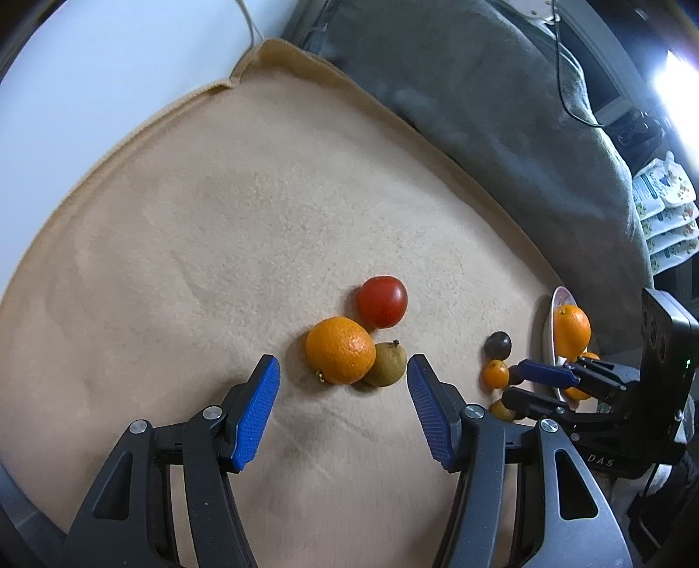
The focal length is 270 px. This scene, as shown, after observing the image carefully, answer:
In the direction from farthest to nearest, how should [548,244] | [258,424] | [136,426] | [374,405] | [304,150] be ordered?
[548,244], [304,150], [374,405], [258,424], [136,426]

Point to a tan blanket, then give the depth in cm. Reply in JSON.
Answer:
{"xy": [218, 226], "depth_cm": 14.6}

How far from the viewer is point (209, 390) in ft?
0.388

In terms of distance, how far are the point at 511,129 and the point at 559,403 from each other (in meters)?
0.247

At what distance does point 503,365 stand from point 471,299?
68 millimetres

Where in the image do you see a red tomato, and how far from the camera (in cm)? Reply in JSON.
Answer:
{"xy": [383, 302], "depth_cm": 15.9}

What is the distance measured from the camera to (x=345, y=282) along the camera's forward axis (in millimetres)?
174

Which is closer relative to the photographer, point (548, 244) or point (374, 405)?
point (374, 405)

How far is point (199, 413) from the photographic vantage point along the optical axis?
7.2cm

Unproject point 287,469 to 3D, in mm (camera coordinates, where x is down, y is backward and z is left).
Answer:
(98, -121, 31)

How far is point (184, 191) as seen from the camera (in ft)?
0.462

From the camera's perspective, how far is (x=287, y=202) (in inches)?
6.79

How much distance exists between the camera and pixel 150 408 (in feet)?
0.328

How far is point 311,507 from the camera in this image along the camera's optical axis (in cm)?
11.8

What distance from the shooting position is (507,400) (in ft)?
0.534

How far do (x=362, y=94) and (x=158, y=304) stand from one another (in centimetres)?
26.1

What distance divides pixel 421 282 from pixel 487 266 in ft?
0.349

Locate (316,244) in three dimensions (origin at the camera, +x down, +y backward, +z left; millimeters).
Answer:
(-30, -173, 18)

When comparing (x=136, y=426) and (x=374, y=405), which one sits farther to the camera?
(x=374, y=405)

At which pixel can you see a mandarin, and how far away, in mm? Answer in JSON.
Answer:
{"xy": [340, 351], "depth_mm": 128}

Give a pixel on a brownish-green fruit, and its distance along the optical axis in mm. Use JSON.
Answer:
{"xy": [385, 364], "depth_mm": 149}
